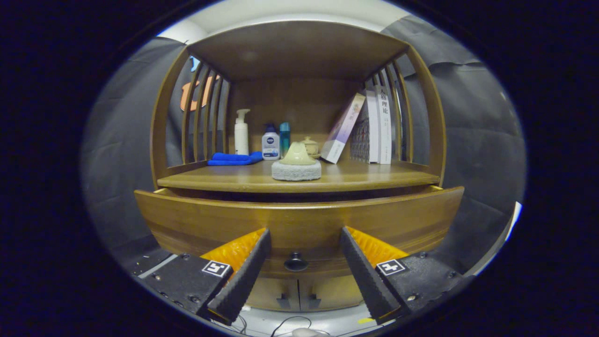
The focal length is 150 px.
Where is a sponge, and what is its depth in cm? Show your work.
Position in the image: (286, 172)
Edges: (272, 171), (321, 170)
Span in pixels = √((321 - 272)² + (171 - 170)²) = 49 px
Physical span ≈ 7.0 cm
Depth = focal length · physical span / span in pixels = 150 · 7.0 / 49 = 21.4 cm
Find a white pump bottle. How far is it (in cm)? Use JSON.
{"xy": [242, 149], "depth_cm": 44.5}
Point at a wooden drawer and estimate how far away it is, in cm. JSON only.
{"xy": [194, 223], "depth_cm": 13.4}
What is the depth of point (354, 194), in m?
0.198
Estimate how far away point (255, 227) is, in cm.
13.6
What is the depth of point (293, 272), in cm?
14.8
